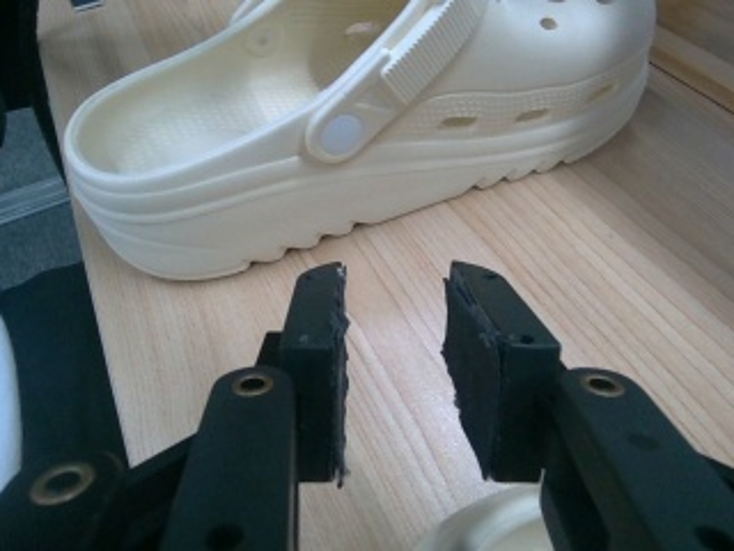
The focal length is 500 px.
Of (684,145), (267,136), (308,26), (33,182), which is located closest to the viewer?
(267,136)

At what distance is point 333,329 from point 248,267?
134 millimetres

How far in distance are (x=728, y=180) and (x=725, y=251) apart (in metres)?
0.05

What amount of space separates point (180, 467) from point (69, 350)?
0.810ft

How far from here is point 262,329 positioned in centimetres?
19.0

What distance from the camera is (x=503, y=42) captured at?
0.18 meters

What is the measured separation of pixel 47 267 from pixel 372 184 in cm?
104.0

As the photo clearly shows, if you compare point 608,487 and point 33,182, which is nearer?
point 608,487

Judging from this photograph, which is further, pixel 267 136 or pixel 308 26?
pixel 308 26

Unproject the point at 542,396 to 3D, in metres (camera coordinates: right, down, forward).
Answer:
(0.027, 0.018, 0.076)

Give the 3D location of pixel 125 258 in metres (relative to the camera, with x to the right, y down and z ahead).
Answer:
(-0.097, -0.007, 0.197)

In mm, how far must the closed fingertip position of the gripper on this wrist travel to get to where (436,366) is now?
75

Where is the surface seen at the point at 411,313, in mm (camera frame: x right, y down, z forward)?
(17, 15, 194)

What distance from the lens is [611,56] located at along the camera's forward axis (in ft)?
0.67

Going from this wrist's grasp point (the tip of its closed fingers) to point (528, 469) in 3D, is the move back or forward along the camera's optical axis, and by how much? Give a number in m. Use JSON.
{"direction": "back", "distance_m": 0.032}

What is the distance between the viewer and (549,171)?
0.24 m

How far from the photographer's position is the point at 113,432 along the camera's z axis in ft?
0.79

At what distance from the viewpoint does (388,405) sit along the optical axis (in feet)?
0.56

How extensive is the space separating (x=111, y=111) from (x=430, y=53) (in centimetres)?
12.6

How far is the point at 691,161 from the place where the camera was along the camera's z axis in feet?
0.79

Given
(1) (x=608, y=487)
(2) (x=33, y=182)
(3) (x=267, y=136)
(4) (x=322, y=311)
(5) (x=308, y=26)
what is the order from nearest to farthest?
1. (1) (x=608, y=487)
2. (4) (x=322, y=311)
3. (3) (x=267, y=136)
4. (5) (x=308, y=26)
5. (2) (x=33, y=182)

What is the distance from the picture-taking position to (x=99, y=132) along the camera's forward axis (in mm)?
191

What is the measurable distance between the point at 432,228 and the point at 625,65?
4.14 inches

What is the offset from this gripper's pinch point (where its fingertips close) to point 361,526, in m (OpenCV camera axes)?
(-0.008, 0.069, 0.037)

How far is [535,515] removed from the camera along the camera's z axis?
8.7 cm

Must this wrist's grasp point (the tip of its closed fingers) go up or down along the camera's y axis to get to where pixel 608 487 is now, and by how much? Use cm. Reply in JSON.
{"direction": "down", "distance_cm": 1.7}

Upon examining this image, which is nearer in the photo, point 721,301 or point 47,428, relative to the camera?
point 721,301
